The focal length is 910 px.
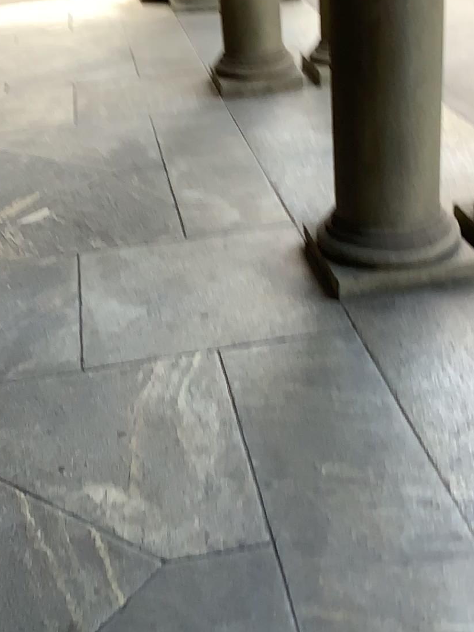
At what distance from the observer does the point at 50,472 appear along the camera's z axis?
268 centimetres

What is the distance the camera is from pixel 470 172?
3752 mm

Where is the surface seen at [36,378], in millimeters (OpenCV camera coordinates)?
(-681, 211, 3117)

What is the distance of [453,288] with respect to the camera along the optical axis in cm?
339

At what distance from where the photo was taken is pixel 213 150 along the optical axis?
4802 mm

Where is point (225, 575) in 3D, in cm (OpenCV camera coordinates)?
(-3, 64, 230)

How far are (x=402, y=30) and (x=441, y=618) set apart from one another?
2025 mm

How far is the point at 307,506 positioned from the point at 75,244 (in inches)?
75.5

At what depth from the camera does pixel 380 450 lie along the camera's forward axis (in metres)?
2.64

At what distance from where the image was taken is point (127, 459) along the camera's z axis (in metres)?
2.71

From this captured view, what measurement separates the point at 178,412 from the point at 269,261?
100 centimetres

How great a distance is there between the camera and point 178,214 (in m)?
4.14

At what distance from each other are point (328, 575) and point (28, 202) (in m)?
2.74

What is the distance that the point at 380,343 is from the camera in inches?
122

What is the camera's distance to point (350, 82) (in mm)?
3249

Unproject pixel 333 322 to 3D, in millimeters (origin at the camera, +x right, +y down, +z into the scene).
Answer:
(343, 21, 3246)
